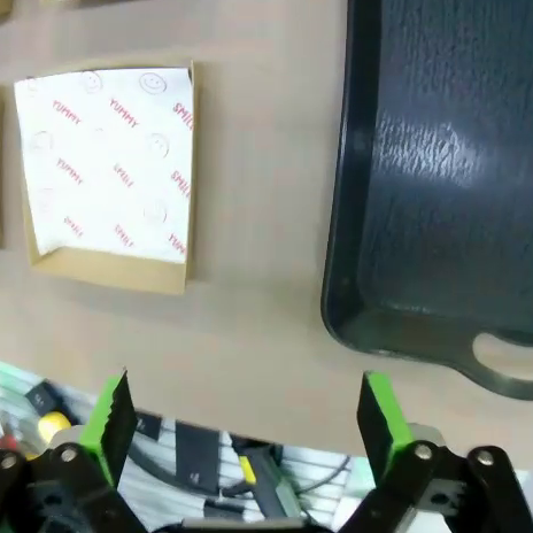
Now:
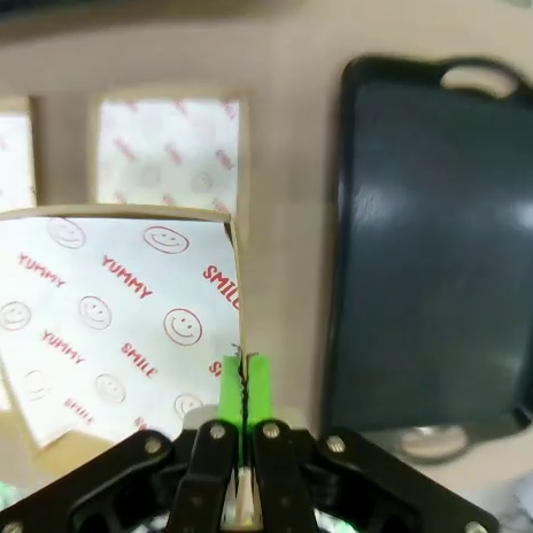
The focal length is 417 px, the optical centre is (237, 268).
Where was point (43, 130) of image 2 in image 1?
out of view
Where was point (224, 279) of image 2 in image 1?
moved
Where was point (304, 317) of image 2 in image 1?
[317, 86]
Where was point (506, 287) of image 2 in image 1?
out of view
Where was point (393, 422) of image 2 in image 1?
[461, 307]
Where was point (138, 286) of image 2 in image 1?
moved
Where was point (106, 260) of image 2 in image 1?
moved
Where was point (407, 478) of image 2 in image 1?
on the gripper
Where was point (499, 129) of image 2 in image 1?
out of view
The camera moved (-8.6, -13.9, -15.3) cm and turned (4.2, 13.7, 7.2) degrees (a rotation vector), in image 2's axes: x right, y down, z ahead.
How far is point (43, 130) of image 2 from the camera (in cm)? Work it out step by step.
Match in image 1: out of view, so can't triangulate
Depth by eye ≈ 35.0 cm
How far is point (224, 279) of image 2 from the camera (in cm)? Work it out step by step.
Match in image 1: it moved, so can't triangulate
Depth by eye ≈ 14.9 cm
